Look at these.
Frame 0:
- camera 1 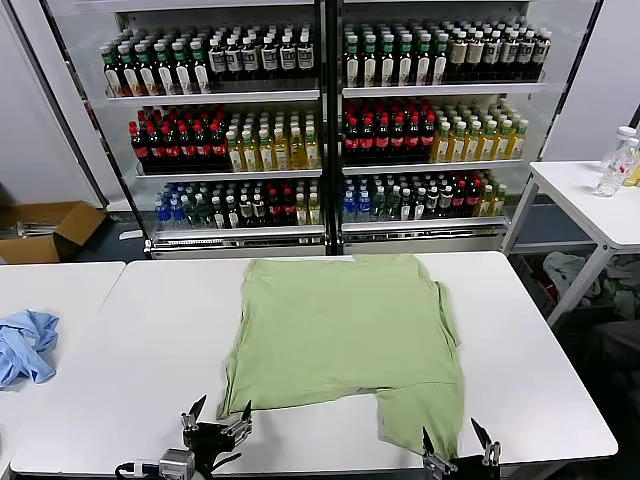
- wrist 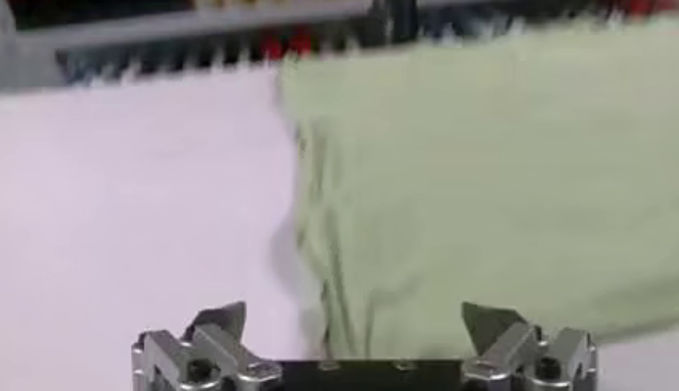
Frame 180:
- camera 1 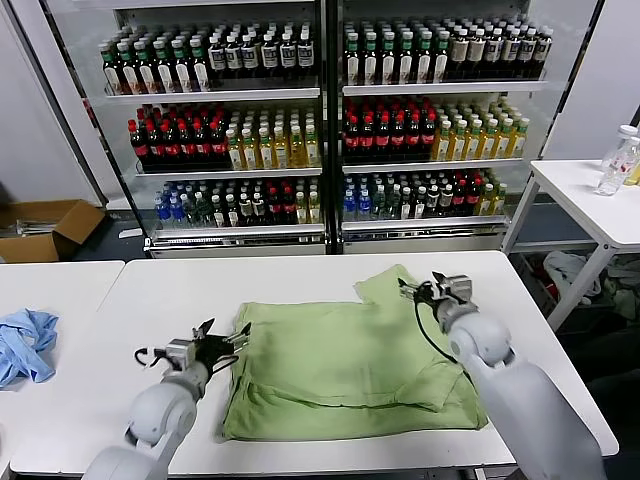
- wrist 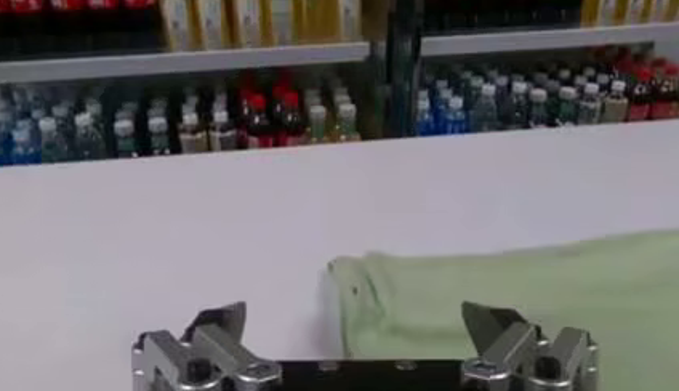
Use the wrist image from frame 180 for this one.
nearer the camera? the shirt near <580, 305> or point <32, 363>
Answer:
point <32, 363>
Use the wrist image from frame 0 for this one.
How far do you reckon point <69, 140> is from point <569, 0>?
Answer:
~129.9cm
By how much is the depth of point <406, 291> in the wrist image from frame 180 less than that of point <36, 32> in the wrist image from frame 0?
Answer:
87.7cm
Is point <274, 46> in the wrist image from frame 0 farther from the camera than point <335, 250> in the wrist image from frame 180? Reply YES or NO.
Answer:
YES
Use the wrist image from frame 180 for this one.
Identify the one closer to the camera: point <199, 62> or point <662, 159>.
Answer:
point <662, 159>
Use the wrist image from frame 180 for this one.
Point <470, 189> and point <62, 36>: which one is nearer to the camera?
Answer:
point <470, 189>
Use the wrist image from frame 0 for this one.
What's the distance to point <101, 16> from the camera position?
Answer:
~118.1cm
